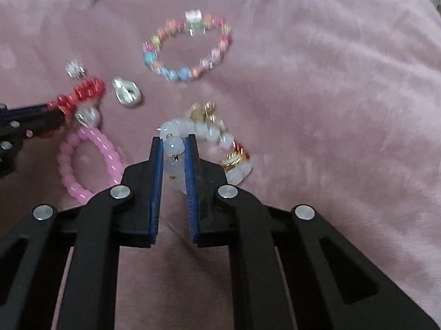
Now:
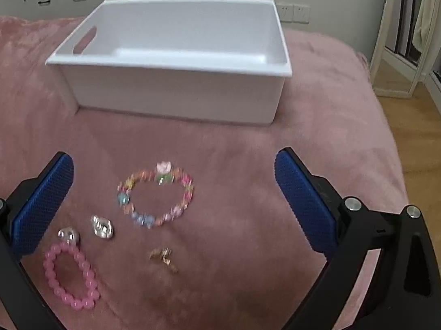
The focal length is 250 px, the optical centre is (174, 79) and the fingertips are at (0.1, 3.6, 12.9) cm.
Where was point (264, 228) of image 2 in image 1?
[323, 61]
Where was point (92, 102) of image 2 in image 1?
out of view
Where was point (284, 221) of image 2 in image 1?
[344, 52]
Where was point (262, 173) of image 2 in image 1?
[305, 11]
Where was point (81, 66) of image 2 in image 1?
out of view
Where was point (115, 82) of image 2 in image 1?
out of view
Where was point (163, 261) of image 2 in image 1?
[207, 118]
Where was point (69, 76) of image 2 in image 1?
out of view
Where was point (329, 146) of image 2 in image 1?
out of view
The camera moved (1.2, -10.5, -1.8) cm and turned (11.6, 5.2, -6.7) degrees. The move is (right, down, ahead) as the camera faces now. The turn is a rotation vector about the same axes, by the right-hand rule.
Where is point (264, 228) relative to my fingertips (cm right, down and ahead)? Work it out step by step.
In image 1: (323, 61)
Lens distortion: too large to triangulate
Depth ≈ 19.0 cm
Right of the camera ≈ 8.3 cm
Down from the camera ≈ 13.8 cm
Offset = (right, down, depth) - fingertips = (8.3, 13.8, 19.0) - (0.1, 3.6, 12.9) = (8.2, 10.2, 6.1) cm
Between the fingers? no
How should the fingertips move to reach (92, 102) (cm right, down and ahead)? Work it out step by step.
In image 1: out of view, so can't triangulate
Depth ≈ 34.1 cm
Right of the camera ≈ -11.7 cm
Down from the camera ≈ 3.3 cm
Offset = (right, down, depth) - fingertips = (-11.7, 3.3, 34.1) - (0.1, 3.6, 12.9) = (-11.8, -0.3, 21.2) cm
Between the fingers? no
